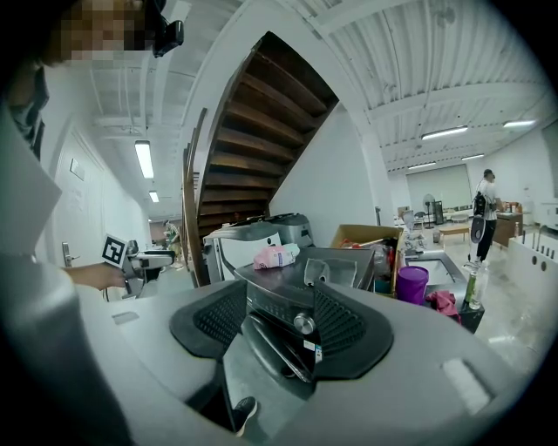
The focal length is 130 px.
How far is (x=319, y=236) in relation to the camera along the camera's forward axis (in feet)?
5.834

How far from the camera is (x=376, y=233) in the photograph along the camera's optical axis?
97.7 cm

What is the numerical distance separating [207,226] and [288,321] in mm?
1981

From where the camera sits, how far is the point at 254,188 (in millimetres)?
2064

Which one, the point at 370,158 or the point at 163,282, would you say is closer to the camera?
the point at 370,158

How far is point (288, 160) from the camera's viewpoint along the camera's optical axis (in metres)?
1.865

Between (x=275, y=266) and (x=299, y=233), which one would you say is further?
(x=299, y=233)

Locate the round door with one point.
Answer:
[273, 347]

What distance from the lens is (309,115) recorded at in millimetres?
1410

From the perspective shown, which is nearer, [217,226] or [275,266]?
[275,266]

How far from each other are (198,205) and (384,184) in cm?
273.9

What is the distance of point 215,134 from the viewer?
1.006 metres

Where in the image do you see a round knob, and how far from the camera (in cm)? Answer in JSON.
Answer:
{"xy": [302, 323], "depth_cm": 30.5}

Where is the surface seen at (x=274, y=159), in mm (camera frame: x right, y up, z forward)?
(-90, 838, 1766)

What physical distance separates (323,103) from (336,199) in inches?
48.75

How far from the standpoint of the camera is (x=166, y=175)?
254.4 cm

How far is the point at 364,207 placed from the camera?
139.7 centimetres

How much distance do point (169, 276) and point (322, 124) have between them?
4.874m

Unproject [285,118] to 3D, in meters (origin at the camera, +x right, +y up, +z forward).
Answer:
(0.057, 1.163, 1.312)
